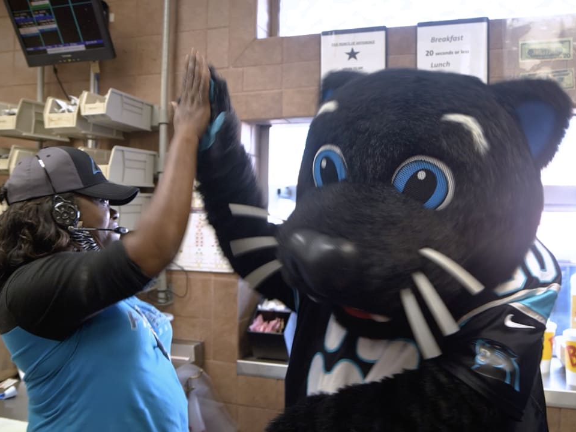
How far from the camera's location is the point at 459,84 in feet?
2.34

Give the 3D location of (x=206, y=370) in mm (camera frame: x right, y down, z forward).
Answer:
(-428, 809, 2685)

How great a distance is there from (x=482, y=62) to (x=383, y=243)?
189 centimetres

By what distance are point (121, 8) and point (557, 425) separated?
304 centimetres

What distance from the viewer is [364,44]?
2.37 m

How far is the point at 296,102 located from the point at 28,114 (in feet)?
4.88

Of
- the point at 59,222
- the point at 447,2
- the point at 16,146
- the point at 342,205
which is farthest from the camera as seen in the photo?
the point at 16,146

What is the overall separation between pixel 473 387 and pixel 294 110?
2.05m

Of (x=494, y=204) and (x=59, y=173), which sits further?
(x=59, y=173)

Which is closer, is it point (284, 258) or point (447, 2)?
point (284, 258)

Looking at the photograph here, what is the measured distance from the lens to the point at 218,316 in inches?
105

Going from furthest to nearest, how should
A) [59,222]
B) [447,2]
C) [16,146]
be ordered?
1. [16,146]
2. [447,2]
3. [59,222]

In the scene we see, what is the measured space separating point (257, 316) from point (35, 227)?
1.68 meters

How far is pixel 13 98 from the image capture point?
3.17m

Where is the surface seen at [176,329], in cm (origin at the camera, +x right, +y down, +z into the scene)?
(-60, 61, 276)

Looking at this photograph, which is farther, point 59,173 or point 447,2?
point 447,2

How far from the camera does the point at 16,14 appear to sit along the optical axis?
283 centimetres

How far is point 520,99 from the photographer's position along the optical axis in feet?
2.39

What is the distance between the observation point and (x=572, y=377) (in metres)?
2.17

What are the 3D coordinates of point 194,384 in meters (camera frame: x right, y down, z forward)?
(-0.46, 0.83, 2.52)

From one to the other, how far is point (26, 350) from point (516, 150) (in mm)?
1042

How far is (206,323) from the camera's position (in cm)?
270

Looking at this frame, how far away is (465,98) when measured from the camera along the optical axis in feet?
2.27
